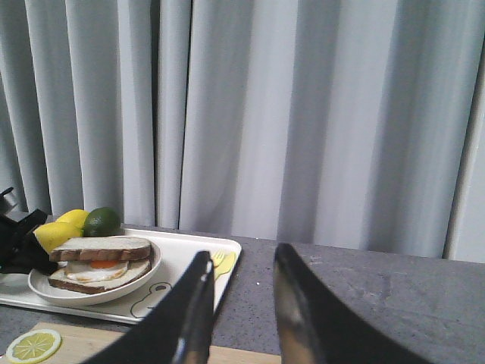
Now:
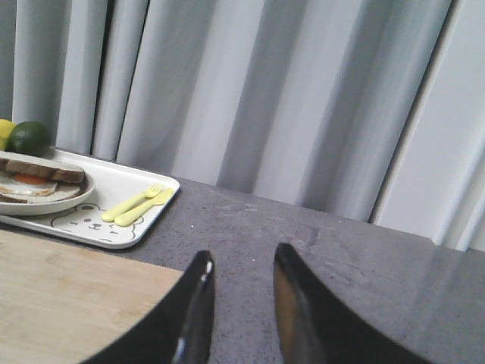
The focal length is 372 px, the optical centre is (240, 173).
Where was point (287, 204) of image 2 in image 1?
[352, 250]
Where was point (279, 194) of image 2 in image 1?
[341, 239]
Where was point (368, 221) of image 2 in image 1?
[442, 256]
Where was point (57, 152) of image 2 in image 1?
[126, 230]
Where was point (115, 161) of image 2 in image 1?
[178, 229]
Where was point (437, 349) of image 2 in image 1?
out of view
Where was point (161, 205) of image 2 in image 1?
[227, 274]
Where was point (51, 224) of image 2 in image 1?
[131, 312]
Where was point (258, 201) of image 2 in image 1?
[320, 251]
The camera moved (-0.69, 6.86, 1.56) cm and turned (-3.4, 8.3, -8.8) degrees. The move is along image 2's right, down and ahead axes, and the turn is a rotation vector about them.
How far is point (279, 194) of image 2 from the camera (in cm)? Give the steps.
In image 1: (341, 239)
Lens distortion: small
Without the rotation = (341, 239) rotated by (3.4, -8.3, 8.8) degrees = (275, 225)
Parallax in y = 225 − 194 = 31 px
Pixels from centre = 225 − 173 = 52 px
Depth = (focal length × move down − pixels from centre × move ahead) ÷ parallax = (372 × 6.86 − 52 × 1.56) ÷ 31 = (2551.92 − 81.12) ÷ 31 = 2470.8 ÷ 31 = 79.7 cm
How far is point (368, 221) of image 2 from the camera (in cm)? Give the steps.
In image 1: (442, 256)
Lens distortion: small
Without the rotation = (442, 256) rotated by (3.4, -8.3, 8.8) degrees = (363, 252)
Parallax in y = 252 − 221 = 31 px
Pixels from centre = 252 − 173 = 79 px
Depth = (focal length × move down − pixels from centre × move ahead) ÷ parallax = (372 × 6.86 − 79 × 1.56) ÷ 31 = (2551.92 − 123.24) ÷ 31 = 2428.68 ÷ 31 = 78.3 cm
